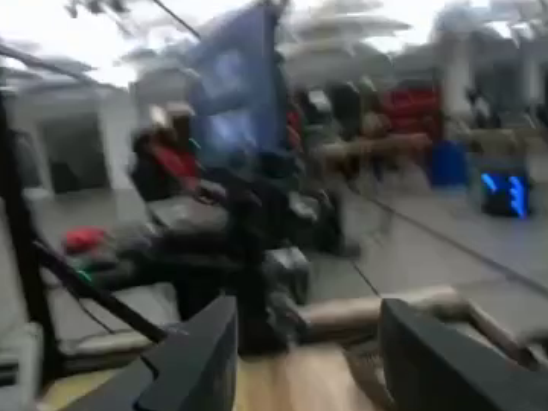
Estimate the distance between the camera and point (265, 82). In meters, please. Round it. Tell me briefly.
1.2 m or so.
Depth to point (331, 49), please. In meters, please. Round it. Tell me briefly.
Somewhere near 5.7 m.
What's the distance to point (29, 86) from the camera position in meters? Round it. Tell me briefly.
I'd estimate 5.6 m.
Is it point (216, 364) or point (203, 40) that's closer to the camera? Tell me briefly.
Point (216, 364) is the nearer one.
